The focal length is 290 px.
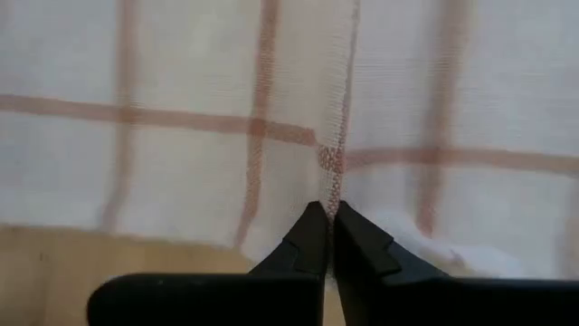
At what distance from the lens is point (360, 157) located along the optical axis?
11.5 centimetres

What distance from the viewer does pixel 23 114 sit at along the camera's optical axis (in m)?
0.124

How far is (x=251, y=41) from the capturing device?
0.117 meters

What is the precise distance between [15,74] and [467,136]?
7.37 inches

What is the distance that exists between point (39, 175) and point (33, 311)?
66 millimetres

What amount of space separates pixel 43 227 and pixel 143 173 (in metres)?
0.054

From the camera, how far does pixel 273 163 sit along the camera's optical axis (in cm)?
12.1

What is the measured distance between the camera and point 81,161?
126 mm

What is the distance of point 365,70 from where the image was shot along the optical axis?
0.113 m

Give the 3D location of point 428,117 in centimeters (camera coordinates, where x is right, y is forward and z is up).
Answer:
(5.4, 11.4, 1.9)

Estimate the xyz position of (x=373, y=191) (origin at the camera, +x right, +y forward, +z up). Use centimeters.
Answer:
(3.2, 11.7, -1.0)

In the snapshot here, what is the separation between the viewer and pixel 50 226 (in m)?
0.130

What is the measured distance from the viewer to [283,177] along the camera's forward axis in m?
0.120

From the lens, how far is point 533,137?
11.1 cm

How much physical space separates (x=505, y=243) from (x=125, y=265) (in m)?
0.161

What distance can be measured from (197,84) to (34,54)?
70mm

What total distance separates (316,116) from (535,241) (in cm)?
9.9

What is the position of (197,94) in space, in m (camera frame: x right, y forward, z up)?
(-0.039, 0.121, 0.029)
